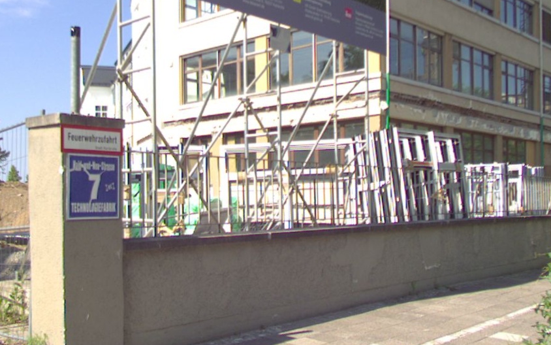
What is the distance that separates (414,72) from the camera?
29.2 meters

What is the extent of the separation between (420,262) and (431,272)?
361 mm

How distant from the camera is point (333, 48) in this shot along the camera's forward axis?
974 centimetres

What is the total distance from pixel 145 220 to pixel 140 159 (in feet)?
2.99

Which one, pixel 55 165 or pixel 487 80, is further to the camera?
pixel 487 80

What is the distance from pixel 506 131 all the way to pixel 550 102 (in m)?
11.0

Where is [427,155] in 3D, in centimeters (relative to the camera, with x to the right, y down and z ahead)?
(277, -30, 1247)

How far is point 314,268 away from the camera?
7.32m

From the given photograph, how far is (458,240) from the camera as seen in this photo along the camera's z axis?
33.5 ft

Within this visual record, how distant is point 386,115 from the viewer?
26.6m

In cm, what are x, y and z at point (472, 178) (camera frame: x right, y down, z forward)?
(314, 10, 1097)

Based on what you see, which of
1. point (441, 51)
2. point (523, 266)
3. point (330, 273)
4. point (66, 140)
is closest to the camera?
point (66, 140)

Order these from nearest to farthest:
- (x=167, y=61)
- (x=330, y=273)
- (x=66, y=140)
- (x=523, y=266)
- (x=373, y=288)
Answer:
(x=66, y=140)
(x=330, y=273)
(x=373, y=288)
(x=523, y=266)
(x=167, y=61)

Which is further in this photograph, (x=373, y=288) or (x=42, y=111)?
(x=373, y=288)

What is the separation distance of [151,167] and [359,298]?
326 cm

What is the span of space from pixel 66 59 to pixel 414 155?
874cm

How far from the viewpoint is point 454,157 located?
13.6 meters

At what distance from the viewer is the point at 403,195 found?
9.25 metres

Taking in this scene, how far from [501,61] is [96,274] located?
3484cm

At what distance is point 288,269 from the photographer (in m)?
6.98

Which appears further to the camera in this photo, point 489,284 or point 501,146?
point 501,146

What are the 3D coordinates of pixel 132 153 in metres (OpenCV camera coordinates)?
(-1.25, -0.16, 5.60)

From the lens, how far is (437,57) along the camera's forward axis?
103 feet
